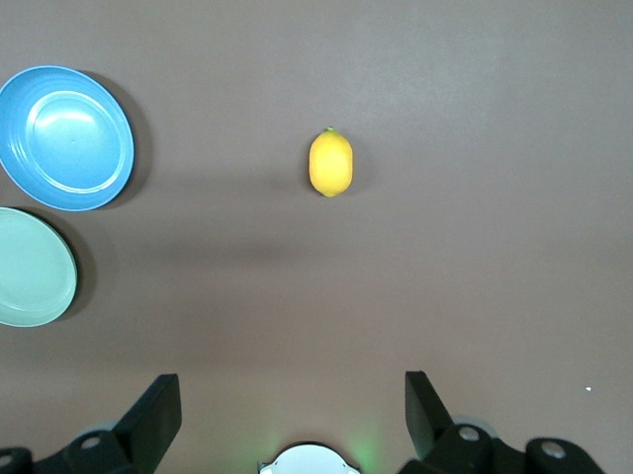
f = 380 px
> Find: distance between gripper tips and the lemon at (330, 150).
37.5 centimeters
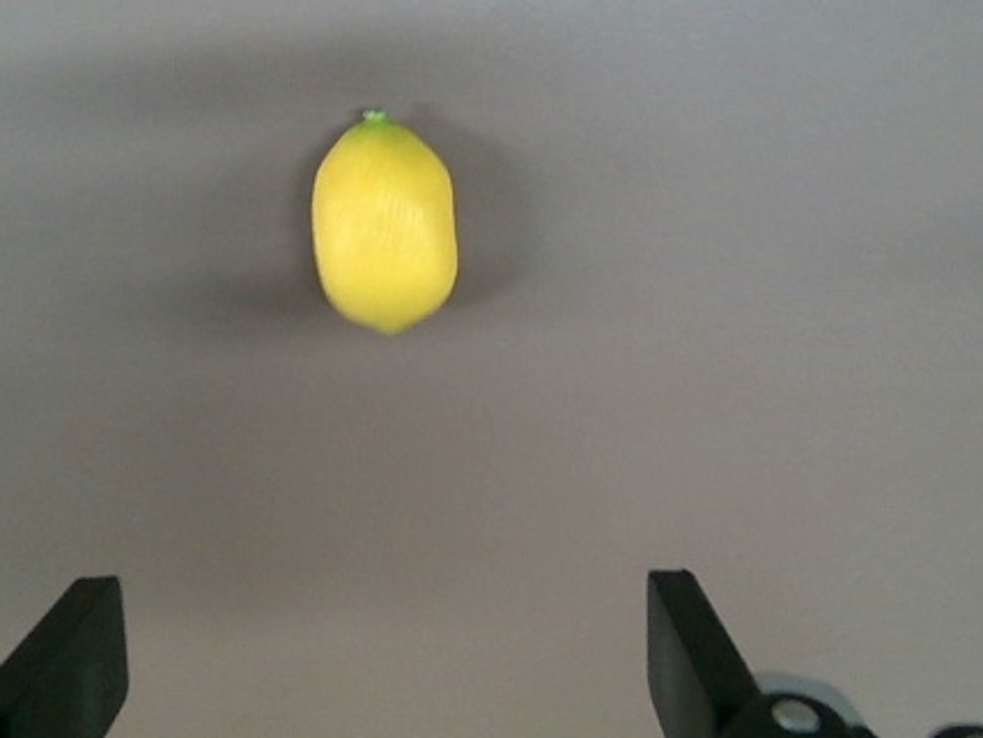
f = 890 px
> Find: distance between gripper tips and the lemon at (382, 187).
20.6 centimeters
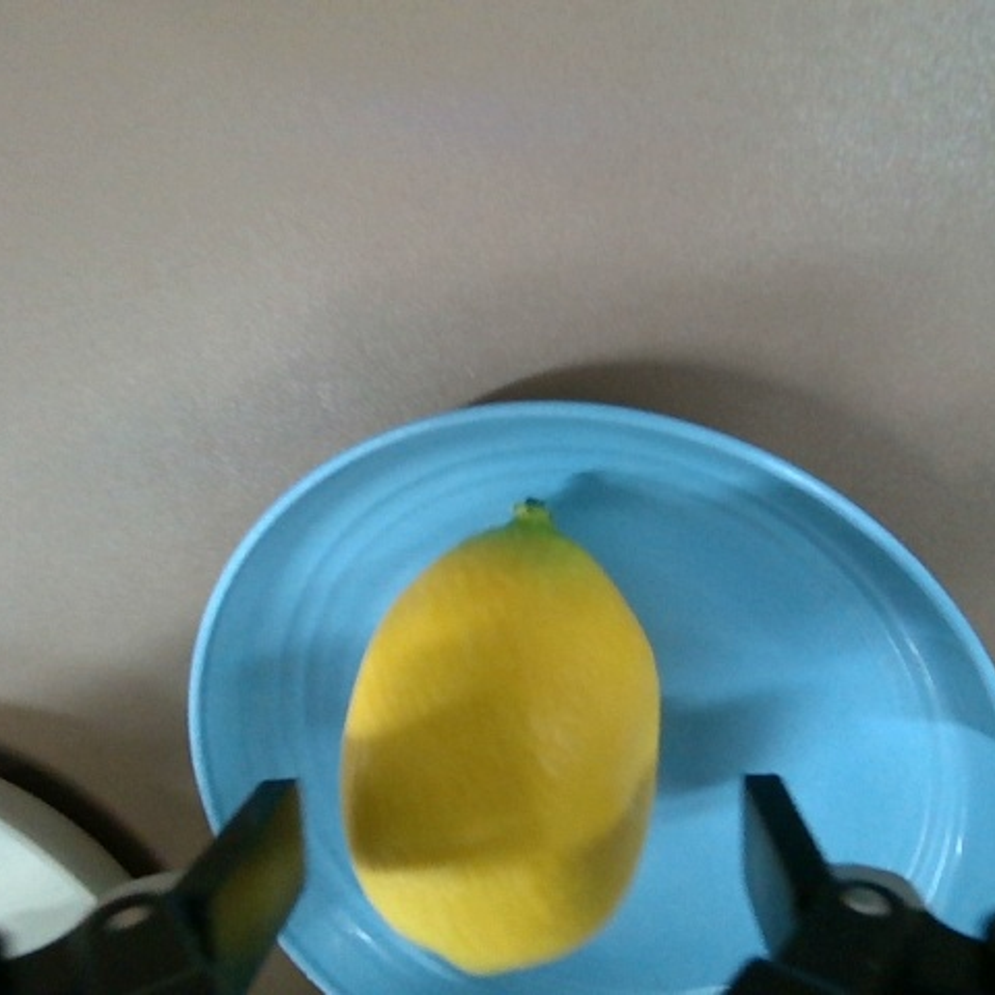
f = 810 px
> Find: distance between gripper tips and the lemon at (500, 747).
2.7 centimeters
